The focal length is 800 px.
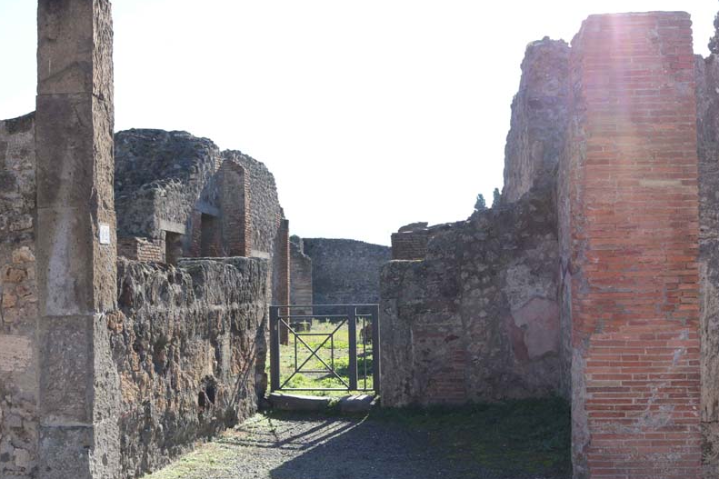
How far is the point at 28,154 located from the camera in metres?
4.88

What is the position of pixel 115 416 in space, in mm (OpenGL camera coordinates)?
(-1567, -1140, -5073)

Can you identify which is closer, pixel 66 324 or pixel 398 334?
pixel 66 324

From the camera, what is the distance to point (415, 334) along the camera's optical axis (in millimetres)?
8336

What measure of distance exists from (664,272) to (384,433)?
375 cm

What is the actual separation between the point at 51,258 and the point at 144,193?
799cm

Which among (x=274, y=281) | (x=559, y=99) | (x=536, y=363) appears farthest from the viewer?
(x=274, y=281)

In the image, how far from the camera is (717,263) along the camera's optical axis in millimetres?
5200

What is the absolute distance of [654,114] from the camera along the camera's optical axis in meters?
4.69

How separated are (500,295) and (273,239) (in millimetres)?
11551

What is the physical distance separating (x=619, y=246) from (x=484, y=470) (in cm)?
221

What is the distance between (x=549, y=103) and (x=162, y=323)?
18.2 ft

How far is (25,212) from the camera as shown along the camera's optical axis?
4.83 m

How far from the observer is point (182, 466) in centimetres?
610

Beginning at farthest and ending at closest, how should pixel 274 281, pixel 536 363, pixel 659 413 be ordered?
pixel 274 281 → pixel 536 363 → pixel 659 413

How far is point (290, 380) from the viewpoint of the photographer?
10448mm

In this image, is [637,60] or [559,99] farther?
[559,99]

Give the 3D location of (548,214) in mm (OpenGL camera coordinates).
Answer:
(1864, 240, -7941)

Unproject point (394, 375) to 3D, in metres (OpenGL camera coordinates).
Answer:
(0.37, -1.46, -8.51)

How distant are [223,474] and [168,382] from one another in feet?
2.72

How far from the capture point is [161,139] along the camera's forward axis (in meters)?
14.9

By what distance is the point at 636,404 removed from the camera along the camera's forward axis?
4640 mm

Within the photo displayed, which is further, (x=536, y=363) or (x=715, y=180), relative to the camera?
(x=536, y=363)
